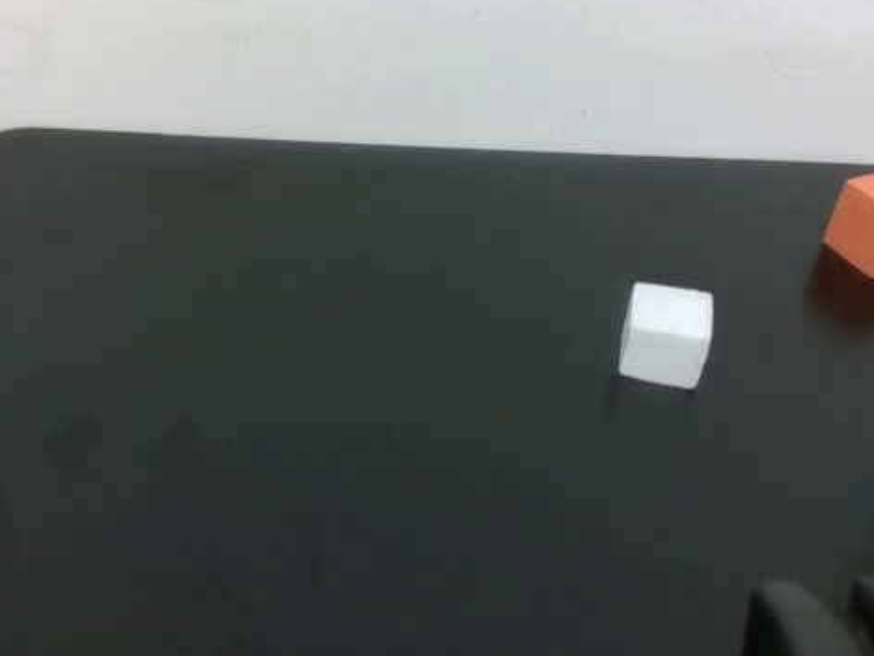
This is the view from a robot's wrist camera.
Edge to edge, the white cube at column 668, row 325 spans 1.3 inches.
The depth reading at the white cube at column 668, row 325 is 18.3 inches.
